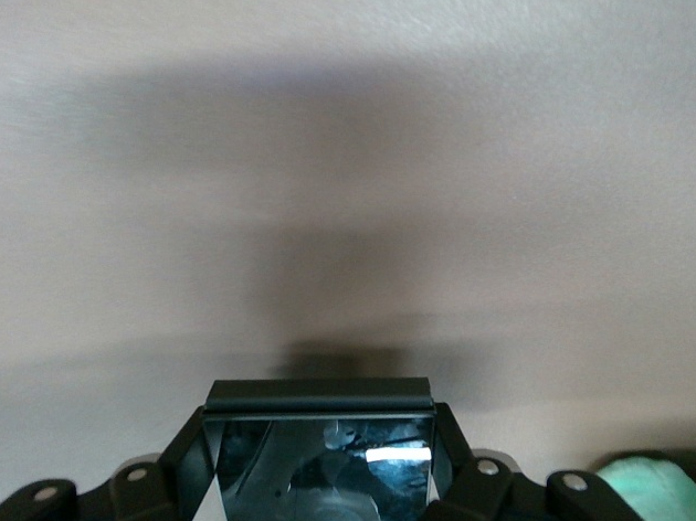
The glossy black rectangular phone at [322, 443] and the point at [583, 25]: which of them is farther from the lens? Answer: The glossy black rectangular phone at [322, 443] is the more distant one.
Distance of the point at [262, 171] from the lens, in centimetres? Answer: About 13.6 centimetres.
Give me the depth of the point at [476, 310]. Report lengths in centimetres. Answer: Somewhere near 15.1 centimetres.
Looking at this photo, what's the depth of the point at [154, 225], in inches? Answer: Around 5.7 inches.
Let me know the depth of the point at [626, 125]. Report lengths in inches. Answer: Looks like 4.8 inches.
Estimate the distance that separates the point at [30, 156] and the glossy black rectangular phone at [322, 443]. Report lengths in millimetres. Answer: That's roughly 132 millimetres.
